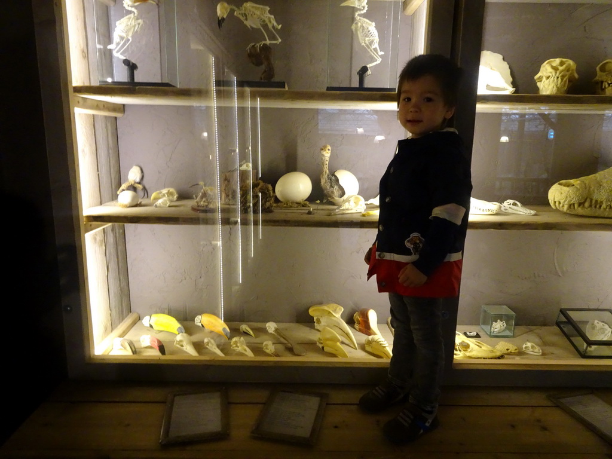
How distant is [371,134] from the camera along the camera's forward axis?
147 cm

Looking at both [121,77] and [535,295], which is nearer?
[121,77]

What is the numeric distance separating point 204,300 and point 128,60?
2.88 ft

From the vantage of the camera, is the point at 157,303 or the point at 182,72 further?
the point at 157,303

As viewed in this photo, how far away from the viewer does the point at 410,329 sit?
48.4 inches

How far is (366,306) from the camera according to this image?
167cm

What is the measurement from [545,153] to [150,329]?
162 cm

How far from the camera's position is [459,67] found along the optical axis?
1.14m

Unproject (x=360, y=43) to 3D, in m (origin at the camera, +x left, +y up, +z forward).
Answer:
(-0.17, 0.59, 1.29)

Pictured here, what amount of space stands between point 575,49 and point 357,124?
802mm

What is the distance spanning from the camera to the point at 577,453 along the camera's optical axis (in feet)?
3.70

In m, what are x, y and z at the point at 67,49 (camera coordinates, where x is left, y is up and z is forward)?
(0.70, 0.53, 1.20)

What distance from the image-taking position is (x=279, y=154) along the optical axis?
152 centimetres

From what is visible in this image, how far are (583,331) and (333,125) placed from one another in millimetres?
1189

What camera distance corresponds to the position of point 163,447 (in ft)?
3.65

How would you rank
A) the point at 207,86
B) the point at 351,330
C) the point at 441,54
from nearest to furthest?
the point at 441,54
the point at 207,86
the point at 351,330

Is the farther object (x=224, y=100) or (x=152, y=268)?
(x=152, y=268)

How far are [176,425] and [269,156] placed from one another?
0.92 m

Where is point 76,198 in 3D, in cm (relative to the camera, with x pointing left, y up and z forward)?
(71, 10, 127)

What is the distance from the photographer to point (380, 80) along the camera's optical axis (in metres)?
1.30

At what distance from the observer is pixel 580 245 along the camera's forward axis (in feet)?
5.20

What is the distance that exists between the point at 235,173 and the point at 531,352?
1.23m

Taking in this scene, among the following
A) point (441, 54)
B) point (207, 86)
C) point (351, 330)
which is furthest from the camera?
point (351, 330)
